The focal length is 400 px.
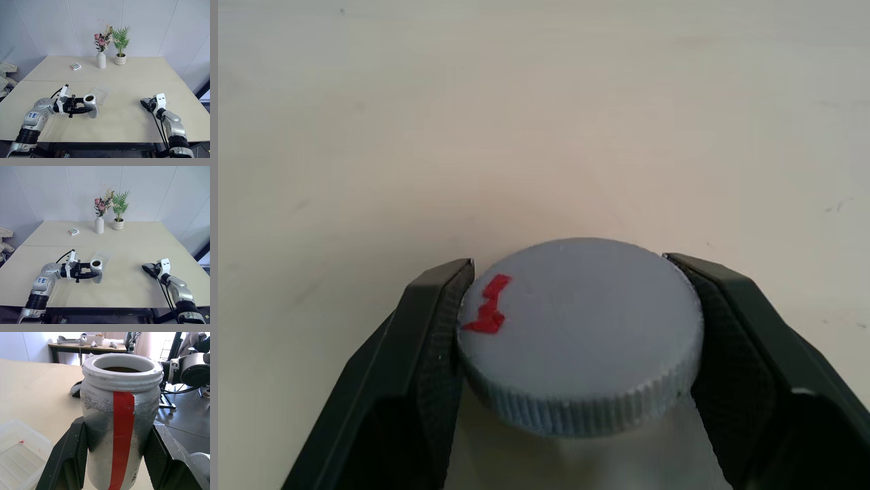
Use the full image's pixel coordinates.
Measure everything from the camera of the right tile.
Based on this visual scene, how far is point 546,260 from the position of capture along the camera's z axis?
8.8 cm

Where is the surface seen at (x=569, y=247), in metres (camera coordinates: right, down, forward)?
(0.007, 0.001, 0.090)

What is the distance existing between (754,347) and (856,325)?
5.0 centimetres

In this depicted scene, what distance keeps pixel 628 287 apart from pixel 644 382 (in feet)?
0.069

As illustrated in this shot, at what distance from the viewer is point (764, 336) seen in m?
0.062

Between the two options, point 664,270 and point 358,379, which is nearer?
point 358,379

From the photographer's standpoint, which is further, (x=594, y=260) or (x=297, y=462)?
(x=594, y=260)

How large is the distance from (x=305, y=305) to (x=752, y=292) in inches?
4.00

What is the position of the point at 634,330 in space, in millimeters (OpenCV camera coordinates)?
(18, 16, 72)

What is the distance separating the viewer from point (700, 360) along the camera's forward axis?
0.074m

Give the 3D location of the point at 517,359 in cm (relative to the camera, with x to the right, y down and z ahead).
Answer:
(-0.3, 2.0, 6.9)

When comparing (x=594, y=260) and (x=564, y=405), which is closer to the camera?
(x=564, y=405)

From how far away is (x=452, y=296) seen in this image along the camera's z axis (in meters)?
0.080

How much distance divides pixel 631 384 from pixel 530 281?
0.029m

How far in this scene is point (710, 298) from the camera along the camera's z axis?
0.247 ft

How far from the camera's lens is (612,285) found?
0.081 m

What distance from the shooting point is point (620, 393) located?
63 mm

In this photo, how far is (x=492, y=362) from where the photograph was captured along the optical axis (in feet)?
0.228

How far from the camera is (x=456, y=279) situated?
0.274 feet

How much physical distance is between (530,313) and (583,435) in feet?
0.076

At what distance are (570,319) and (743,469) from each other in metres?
0.037
